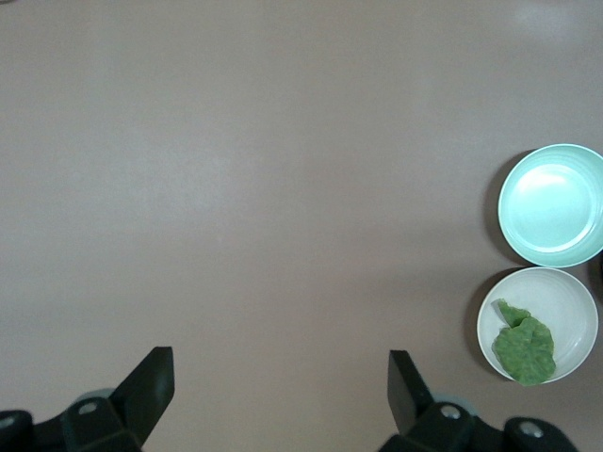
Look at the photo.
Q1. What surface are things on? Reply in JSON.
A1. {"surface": "plain, smooth greyish-beige tabletop"}

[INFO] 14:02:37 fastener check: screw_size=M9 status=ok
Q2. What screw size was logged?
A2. The logged screw size was M9.

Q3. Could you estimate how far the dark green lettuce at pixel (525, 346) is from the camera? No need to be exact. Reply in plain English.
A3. The image puts the dark green lettuce at pixel (525, 346) at a depth of 61 cm.

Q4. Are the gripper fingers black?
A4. Yes, they're black.

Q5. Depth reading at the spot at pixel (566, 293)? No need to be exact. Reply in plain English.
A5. The spot at pixel (566, 293) lies at roughly 60 cm from the camera.

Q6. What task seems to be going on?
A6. A robot seems to be moving a leafy item to or from a dish.

